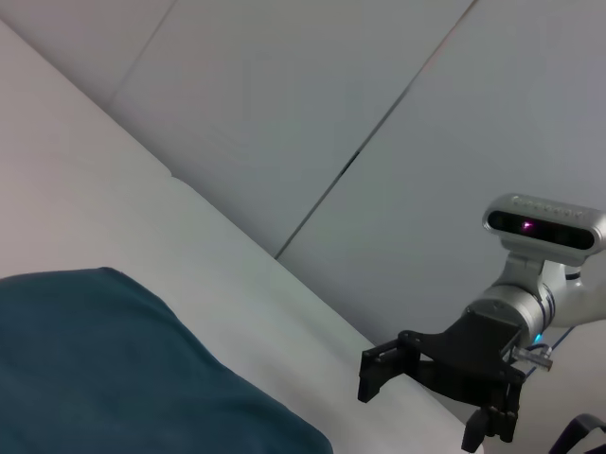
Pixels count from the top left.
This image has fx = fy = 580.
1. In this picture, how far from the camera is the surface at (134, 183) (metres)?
0.743 metres
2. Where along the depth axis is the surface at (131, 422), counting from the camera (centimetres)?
34.7 centimetres
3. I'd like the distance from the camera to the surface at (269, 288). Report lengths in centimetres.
73.4 centimetres
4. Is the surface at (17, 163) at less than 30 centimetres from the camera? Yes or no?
no
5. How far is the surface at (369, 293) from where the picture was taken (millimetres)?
857 millimetres
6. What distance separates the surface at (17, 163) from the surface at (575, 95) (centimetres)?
68.8 centimetres
